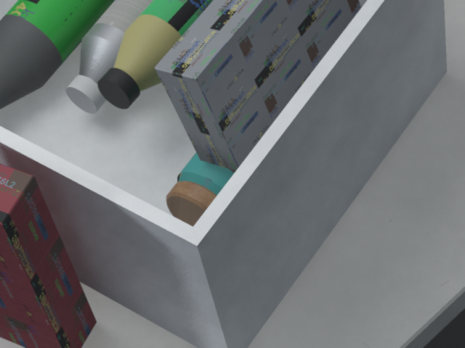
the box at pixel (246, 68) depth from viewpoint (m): 1.14
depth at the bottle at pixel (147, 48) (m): 1.21
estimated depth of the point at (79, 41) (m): 1.32
